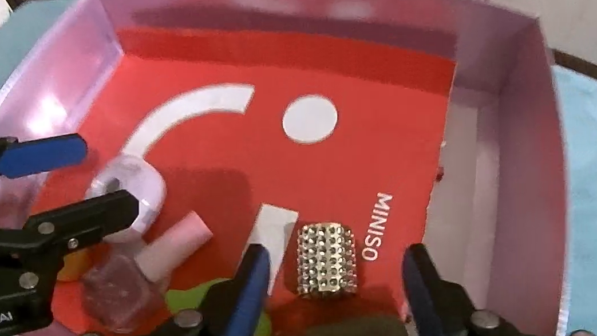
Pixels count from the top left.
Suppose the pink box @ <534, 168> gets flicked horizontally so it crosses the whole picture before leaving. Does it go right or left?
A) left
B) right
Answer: A
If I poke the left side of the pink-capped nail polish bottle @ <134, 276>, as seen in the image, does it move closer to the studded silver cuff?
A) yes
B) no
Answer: A
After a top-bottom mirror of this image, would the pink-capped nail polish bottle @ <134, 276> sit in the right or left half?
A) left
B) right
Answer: A
